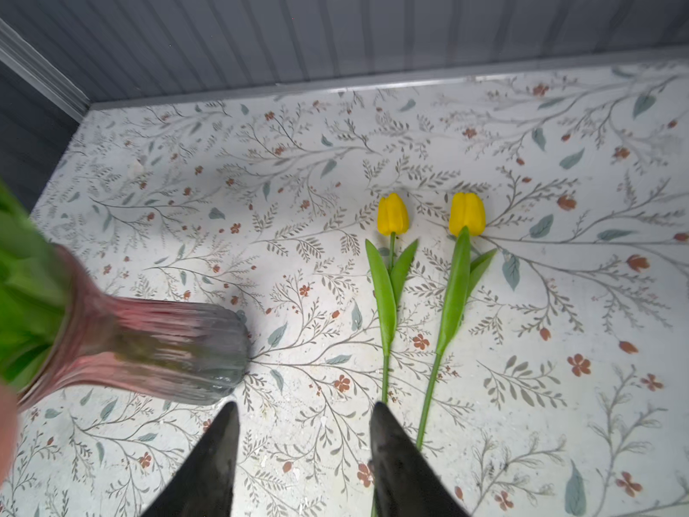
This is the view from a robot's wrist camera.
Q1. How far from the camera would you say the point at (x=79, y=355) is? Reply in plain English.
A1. About 15.4 cm.

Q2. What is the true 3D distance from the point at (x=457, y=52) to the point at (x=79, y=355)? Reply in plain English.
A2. Around 50.3 cm.

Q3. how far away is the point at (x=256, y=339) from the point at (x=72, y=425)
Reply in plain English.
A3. Best guess: 28.3 cm.

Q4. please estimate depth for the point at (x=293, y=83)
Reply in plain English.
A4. Roughly 47.4 cm.

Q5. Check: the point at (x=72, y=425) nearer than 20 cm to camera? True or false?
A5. False

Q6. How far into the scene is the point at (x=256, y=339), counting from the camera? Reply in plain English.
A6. 34.0 cm from the camera.

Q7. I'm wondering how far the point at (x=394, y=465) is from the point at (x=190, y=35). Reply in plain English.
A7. Roughly 58.2 cm in a straight line.

